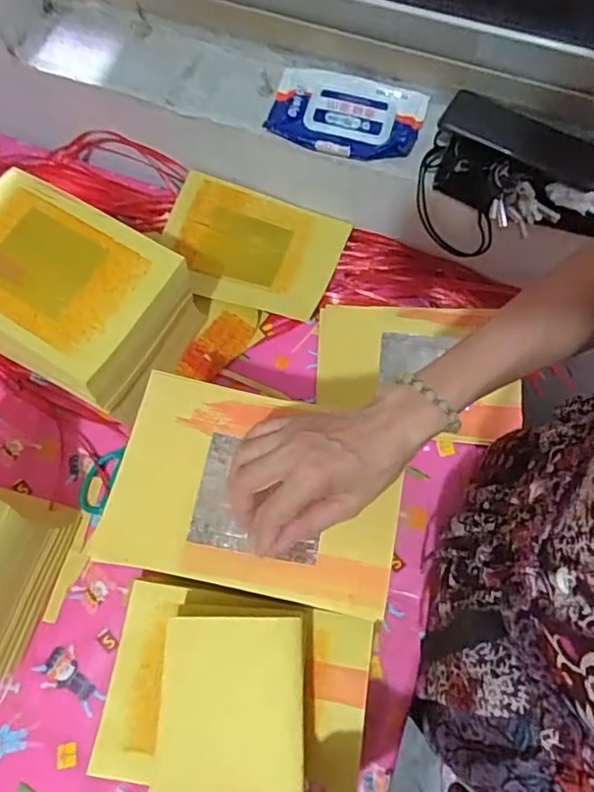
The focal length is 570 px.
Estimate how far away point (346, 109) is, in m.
0.64
